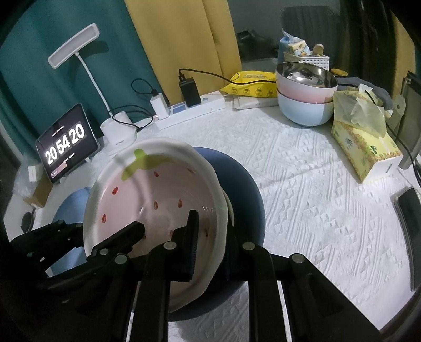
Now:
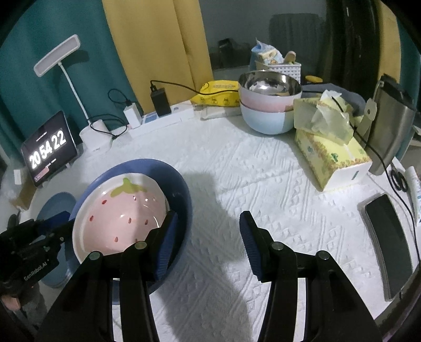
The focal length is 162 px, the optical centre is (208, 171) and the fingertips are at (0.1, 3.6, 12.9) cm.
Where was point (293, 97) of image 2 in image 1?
[331, 89]
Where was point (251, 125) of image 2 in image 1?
[289, 116]
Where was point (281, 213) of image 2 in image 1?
[328, 205]
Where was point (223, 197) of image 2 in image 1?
[270, 189]
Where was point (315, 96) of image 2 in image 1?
[349, 89]
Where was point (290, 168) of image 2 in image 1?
[330, 159]
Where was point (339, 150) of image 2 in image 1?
[376, 142]
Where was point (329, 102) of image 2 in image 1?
[365, 96]
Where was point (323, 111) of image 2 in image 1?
[362, 104]
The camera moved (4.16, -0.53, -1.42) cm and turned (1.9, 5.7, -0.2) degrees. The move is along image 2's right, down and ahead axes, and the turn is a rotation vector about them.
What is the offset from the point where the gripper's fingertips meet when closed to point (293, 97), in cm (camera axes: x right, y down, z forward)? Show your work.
In image 1: (331, 89)
Lens distortion: too large to triangulate
Depth ≈ 20.7 cm
Right of the camera ≈ 13.2 cm
Down from the camera ≈ -11.5 cm
From the fingertips = (right, down, depth) − fingertips = (13.2, -11.5, 20.7) − (0.1, 3.6, 12.9) = (13.1, -15.1, 7.8) cm
Between the fingers? no
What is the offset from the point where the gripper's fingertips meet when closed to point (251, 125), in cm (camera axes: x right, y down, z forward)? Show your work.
In image 1: (289, 116)
Lens distortion: too large to triangulate
Depth ≈ 28.6 cm
Right of the camera ≈ 8.0 cm
Down from the camera ≈ -8.5 cm
From the fingertips = (right, down, depth) − fingertips = (8.0, -8.5, 28.6) − (0.1, 3.6, 12.9) = (7.9, -12.1, 15.7) cm
Between the fingers? no
